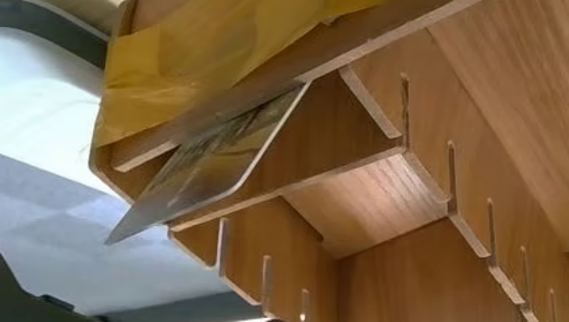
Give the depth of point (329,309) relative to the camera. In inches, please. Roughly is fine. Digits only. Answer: 10
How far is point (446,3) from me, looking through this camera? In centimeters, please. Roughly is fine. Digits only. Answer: 12
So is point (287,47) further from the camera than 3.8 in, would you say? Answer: yes
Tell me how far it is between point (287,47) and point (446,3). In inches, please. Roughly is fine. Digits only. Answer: 2
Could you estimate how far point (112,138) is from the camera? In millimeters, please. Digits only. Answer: 196
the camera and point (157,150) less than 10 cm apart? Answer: no
